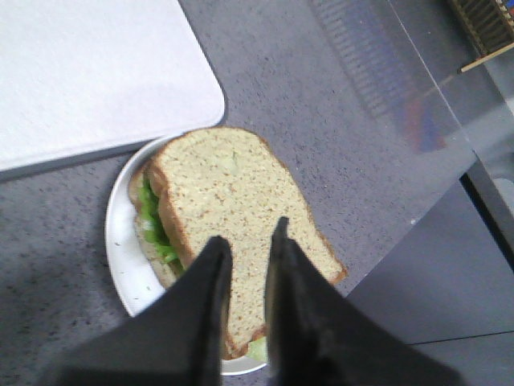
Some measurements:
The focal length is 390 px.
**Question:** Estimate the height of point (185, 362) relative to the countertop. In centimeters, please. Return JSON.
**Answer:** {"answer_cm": 19.9}

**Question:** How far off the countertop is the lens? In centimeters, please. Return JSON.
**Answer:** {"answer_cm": 25.3}

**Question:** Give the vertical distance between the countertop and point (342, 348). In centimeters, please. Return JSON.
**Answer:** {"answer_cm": 20.9}

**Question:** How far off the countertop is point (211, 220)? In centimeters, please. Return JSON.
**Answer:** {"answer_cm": 5.8}

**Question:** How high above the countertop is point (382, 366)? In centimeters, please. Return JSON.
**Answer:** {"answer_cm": 21.5}

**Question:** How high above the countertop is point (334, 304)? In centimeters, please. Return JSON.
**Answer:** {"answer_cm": 19.8}

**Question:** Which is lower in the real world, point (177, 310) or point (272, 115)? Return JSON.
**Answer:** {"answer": "point (272, 115)"}

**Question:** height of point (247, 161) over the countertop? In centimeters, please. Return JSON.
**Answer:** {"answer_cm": 6.1}

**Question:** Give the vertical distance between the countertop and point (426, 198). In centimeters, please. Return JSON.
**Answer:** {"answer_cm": 0.0}

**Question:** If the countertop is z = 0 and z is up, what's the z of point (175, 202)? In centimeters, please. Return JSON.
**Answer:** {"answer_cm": 5.5}

